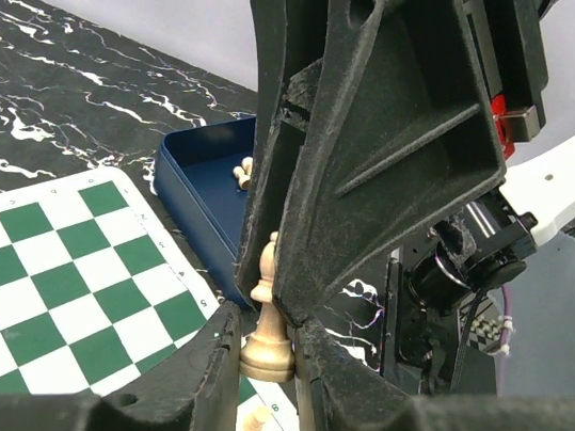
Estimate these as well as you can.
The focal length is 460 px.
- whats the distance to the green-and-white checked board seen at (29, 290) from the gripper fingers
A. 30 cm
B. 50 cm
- A.
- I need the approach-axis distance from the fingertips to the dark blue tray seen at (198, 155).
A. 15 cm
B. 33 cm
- B.
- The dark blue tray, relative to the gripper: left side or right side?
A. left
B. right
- A.
